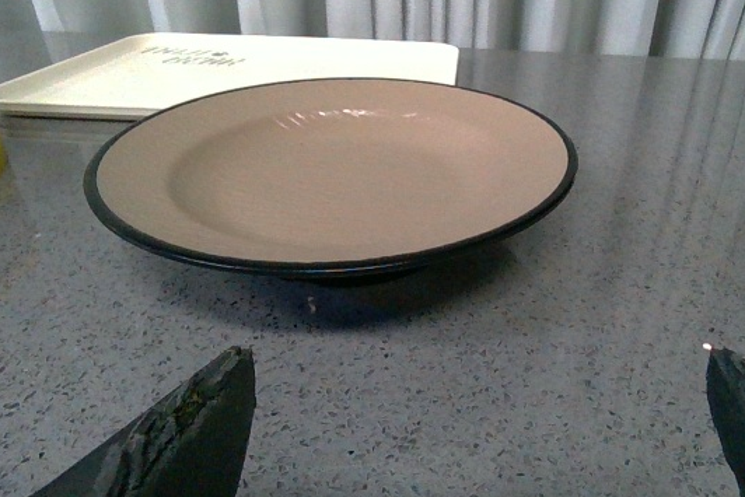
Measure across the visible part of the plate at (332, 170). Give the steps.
Real span ≈ 20.3 cm
Edges: (84, 179), (573, 179)
Span in the image = 573 - 84 = 489 px
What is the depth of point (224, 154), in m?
0.298
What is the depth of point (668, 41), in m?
0.708
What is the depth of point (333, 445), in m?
0.177
